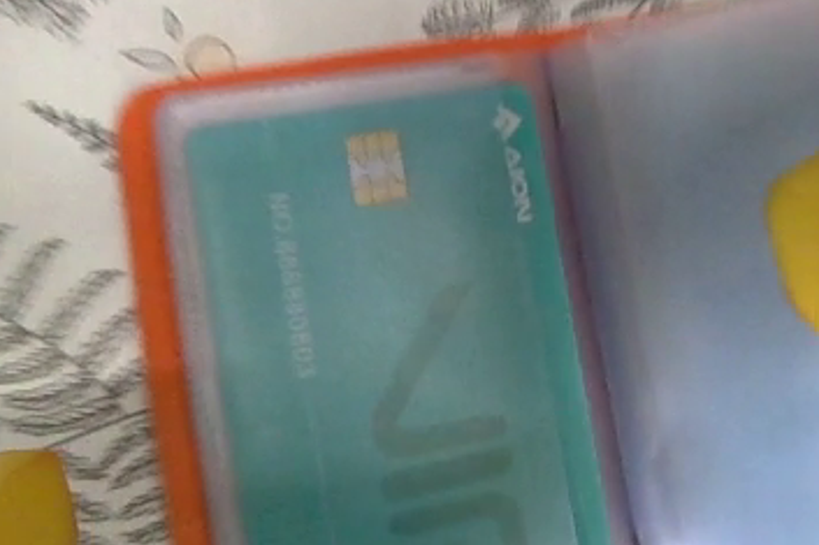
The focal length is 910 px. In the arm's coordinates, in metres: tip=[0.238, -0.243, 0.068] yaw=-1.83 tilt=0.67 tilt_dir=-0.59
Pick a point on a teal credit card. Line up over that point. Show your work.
Teal credit card: at (414, 469)
Where the gripper would land: (398, 439)
Offset right in the image ≈ 0.002 m
Offset up in the image ≈ -0.005 m
Image right, in the arm's axes = (cos(yaw), sin(yaw)) = (cos(-1.83), sin(-1.83)) = (-0.256, -0.967)
Image up, in the arm's axes = (-sin(yaw), cos(yaw)) = (0.967, -0.256)
Move = offset right · image right + offset up · image up = 0.002 · (-0.256, -0.967) + (-0.005) · (0.967, -0.256) = (-0.005, -0.001) m
New position = tip + move = (0.238, -0.243) + (-0.005, -0.001) = (0.233, -0.244) m
Length of the move = √((-0.005)² + (-0.001)²) = 0.005 m
Already lined up (within 0.02 m)? 0.005 < 0.02, so yes
